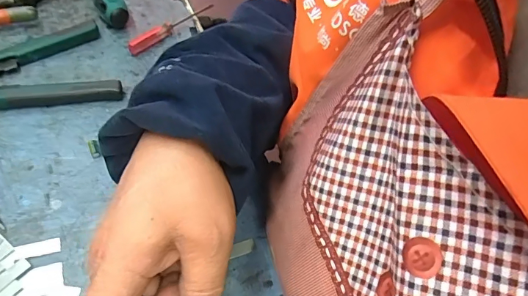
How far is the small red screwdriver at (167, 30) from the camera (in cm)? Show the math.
Edges: (128, 51), (210, 3)
True size across the view ≈ 10.7 cm
Size in pixels = √((210 - 128)² + (51 - 3)²) = 95 px
Focal length ≈ 420 px
Distance from the camera = focal length · true size / size in pixels = 420 · 10.7 / 95 = 47.3 cm
